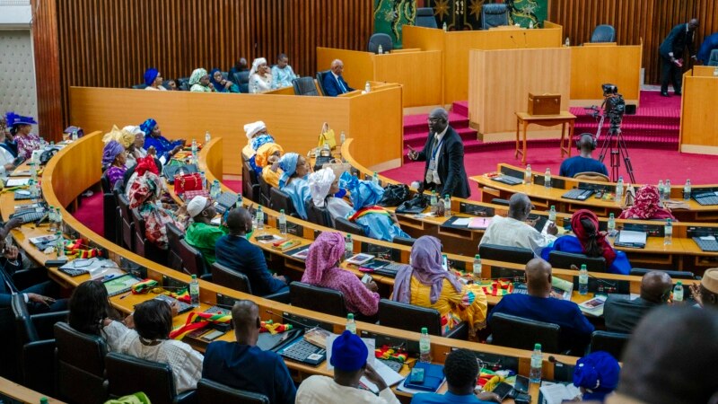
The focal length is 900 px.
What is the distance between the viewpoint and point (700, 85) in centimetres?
1391

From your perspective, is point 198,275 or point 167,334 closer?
point 167,334

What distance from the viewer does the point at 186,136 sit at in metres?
12.9

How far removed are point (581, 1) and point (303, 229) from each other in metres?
11.8

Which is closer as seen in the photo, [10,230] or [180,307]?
[180,307]

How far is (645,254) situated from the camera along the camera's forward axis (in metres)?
7.62

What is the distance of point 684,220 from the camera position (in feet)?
29.1

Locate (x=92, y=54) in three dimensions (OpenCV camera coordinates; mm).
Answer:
(-4120, -2286, 13945)

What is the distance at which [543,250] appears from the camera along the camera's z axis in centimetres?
701

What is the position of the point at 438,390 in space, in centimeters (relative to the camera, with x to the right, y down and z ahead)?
(41, 96, 462)

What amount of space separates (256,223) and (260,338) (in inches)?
117

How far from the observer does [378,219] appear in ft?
26.2

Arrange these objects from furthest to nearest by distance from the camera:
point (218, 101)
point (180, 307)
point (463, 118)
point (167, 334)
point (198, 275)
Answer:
point (463, 118) → point (218, 101) → point (198, 275) → point (180, 307) → point (167, 334)

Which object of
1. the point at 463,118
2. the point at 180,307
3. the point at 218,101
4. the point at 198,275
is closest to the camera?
the point at 180,307

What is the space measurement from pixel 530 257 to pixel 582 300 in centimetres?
81

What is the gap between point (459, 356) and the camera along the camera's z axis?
3.76m

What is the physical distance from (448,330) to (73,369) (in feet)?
7.16

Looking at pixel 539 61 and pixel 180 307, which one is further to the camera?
pixel 539 61

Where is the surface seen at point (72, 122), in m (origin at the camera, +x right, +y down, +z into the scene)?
(-4.26, -1.18, 13.39)

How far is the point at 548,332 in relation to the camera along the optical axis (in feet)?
16.2

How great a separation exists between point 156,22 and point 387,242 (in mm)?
9093

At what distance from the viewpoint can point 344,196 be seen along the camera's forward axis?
881 centimetres

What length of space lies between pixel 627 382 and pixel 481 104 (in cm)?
1360
